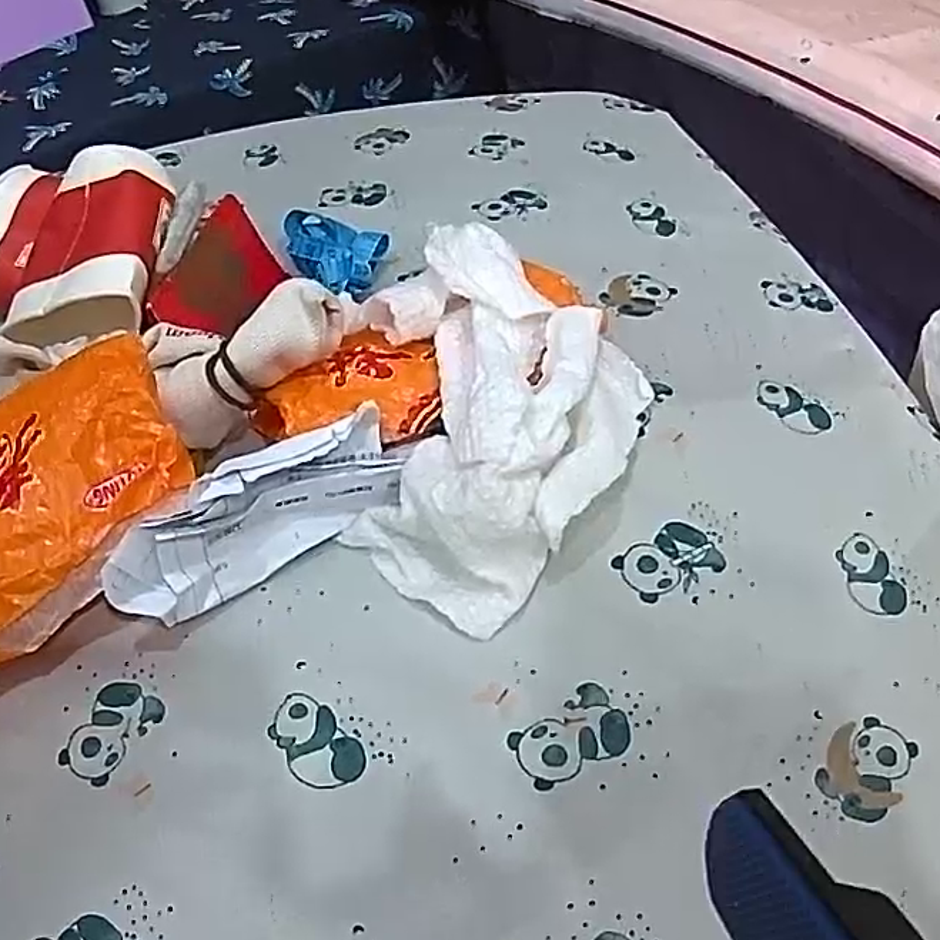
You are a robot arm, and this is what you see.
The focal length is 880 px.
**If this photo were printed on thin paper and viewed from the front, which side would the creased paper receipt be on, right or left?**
Left.

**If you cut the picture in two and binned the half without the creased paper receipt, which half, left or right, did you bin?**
Right.

